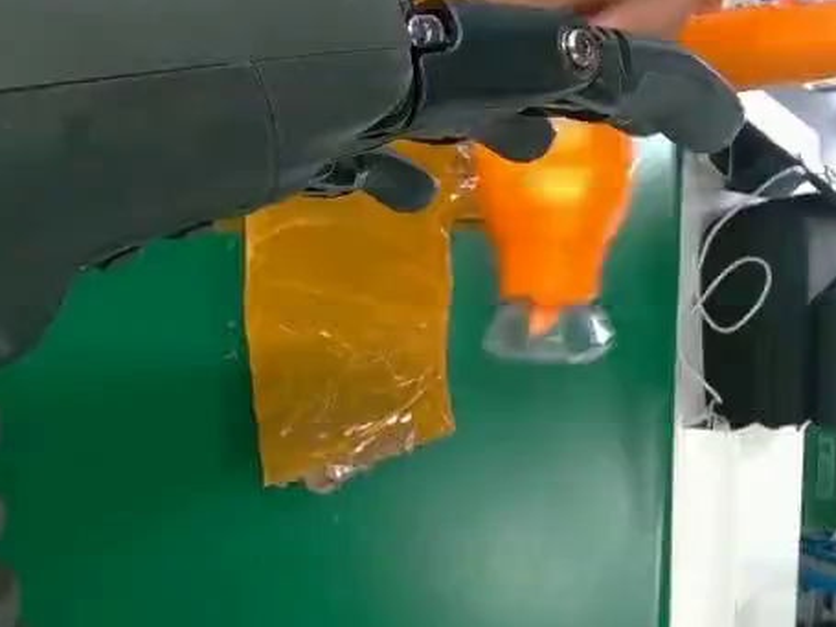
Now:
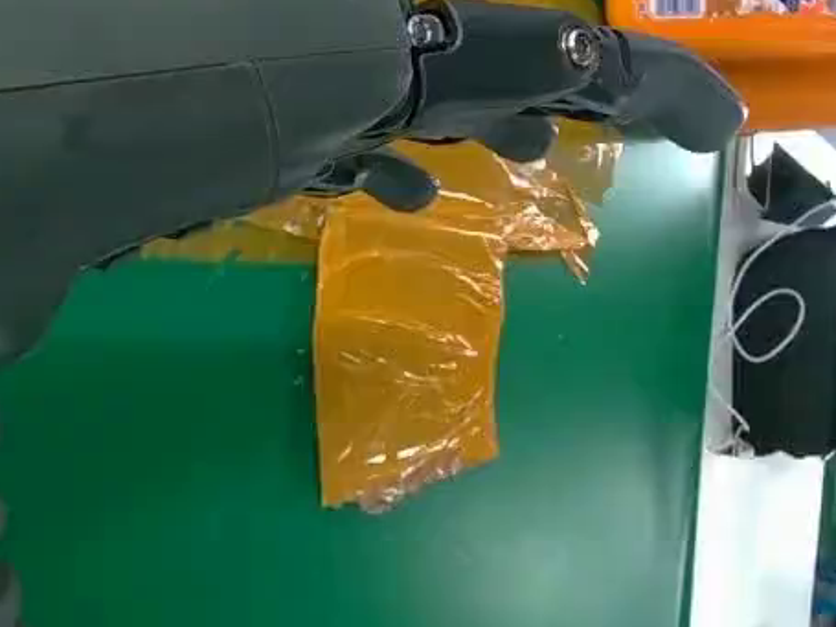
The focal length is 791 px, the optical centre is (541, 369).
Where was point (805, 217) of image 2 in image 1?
[767, 185]
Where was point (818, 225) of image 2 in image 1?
[783, 194]
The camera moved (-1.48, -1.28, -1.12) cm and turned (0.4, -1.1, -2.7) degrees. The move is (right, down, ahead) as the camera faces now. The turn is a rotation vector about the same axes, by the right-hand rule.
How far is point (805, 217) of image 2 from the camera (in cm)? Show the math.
In image 1: (767, 185)
Lens distortion: small
Without the rotation = (767, 185) rotated by (-0.4, 1.1, 2.7) degrees = (791, 201)
Shift in y = 201 - 217 = -16 px
Pixels from centre = 201 - 369 = -168 px
Depth = (focal length * move down - pixels from centre * move ahead) / shift = (791 * (-1.28) - (-168) * (-1.12)) / (-16) = (-1012.48 - 188.16) / (-16) = -1200.64 / (-16) = 75.0 cm
